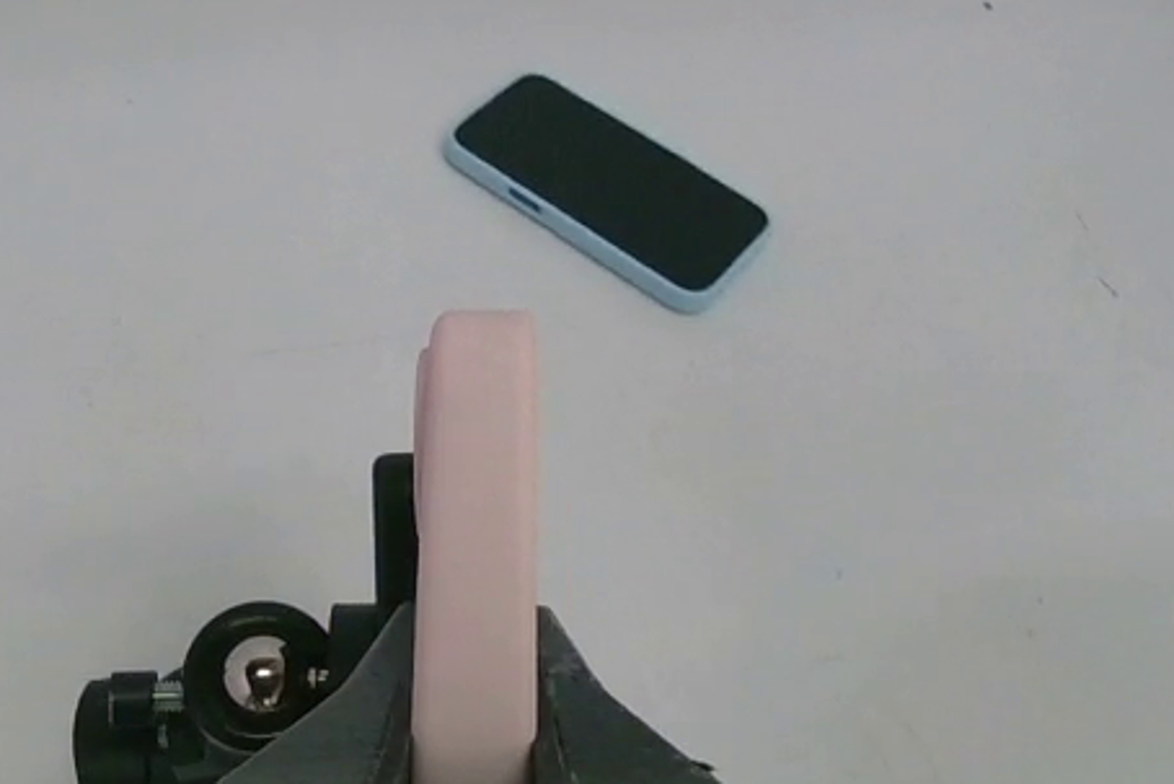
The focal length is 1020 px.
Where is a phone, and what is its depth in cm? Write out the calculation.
Position in the image: (562, 159)
Edges: (481, 106), (737, 272)
Span in the image = √((737 − 481)² + (272 − 106)²) = 305 px
Real span ≈ 14.8 cm
Distance from the camera = focal length × real span / span in the image = 1020 × 14.8 / 305 = 49.5 cm
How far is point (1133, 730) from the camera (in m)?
0.37
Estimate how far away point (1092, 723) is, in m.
0.37
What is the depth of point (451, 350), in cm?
11.4
